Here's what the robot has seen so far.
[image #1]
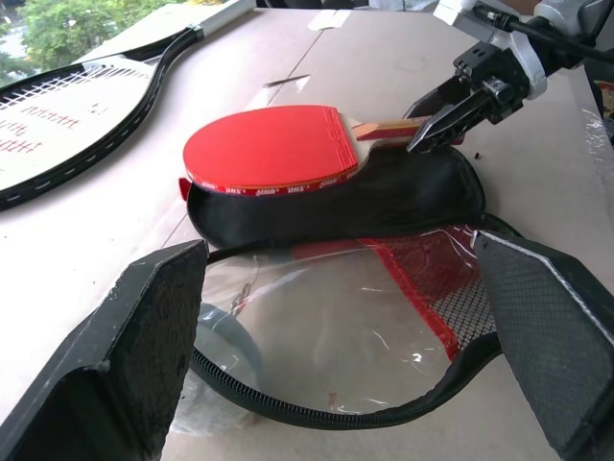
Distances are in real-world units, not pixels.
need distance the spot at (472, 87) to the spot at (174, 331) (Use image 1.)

Close to 31.2 cm.

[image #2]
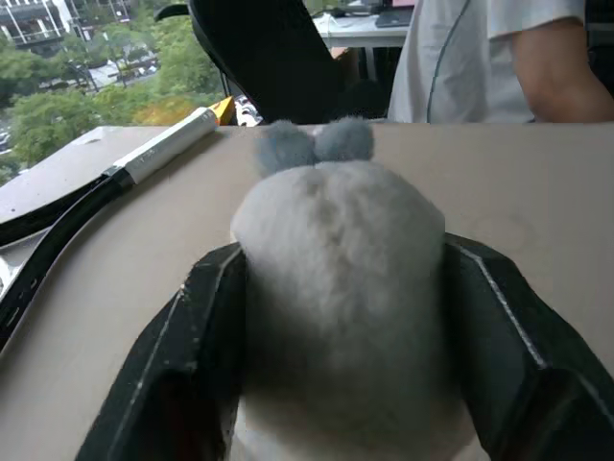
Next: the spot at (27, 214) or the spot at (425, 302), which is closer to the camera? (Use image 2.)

The spot at (425, 302) is the nearer one.

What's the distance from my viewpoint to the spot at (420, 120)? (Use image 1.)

Close to 35.2 cm.

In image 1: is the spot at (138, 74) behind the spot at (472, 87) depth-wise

yes

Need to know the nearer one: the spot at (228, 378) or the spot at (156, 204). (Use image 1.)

Closer: the spot at (228, 378)

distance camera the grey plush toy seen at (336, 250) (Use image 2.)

Maybe 7.4 cm.

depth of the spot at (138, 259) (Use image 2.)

Its depth is about 30.9 cm.

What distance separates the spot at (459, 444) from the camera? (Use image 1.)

Roughly 20.9 cm from the viewpoint.

